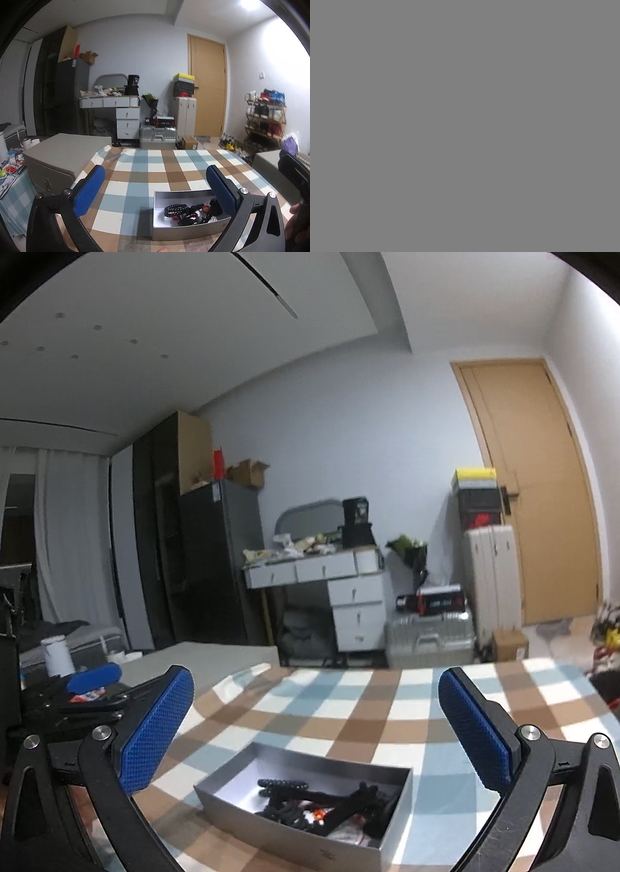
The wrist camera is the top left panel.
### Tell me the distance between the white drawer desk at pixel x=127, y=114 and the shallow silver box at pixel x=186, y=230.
approx. 1.63 metres

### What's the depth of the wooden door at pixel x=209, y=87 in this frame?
approx. 2.06 metres

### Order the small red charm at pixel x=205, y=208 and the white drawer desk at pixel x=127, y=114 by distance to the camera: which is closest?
the small red charm

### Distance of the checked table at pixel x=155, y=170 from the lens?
approx. 0.43 metres

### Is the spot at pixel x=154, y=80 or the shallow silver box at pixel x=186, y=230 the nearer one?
the shallow silver box at pixel x=186, y=230

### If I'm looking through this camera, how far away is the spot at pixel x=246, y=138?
approx. 1.43 metres

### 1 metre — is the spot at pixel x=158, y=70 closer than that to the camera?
no

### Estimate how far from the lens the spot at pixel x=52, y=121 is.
approx. 1.55 metres

